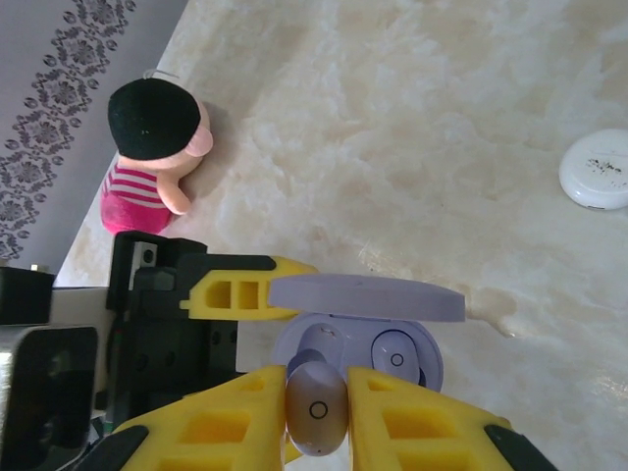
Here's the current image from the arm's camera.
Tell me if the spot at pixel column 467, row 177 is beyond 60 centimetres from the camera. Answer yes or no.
No.
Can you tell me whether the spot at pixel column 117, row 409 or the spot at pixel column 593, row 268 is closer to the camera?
The spot at pixel column 117, row 409.
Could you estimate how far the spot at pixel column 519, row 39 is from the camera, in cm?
28.7 centimetres.
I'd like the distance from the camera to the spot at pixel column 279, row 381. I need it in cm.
8.1 centimetres.
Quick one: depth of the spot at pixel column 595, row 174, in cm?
22.8 centimetres.
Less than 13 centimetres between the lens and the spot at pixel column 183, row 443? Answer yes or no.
Yes.
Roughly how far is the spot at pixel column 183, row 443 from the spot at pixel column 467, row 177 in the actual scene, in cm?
27.6 centimetres.
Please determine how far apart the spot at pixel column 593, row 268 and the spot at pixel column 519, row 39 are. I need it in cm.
17.7 centimetres.
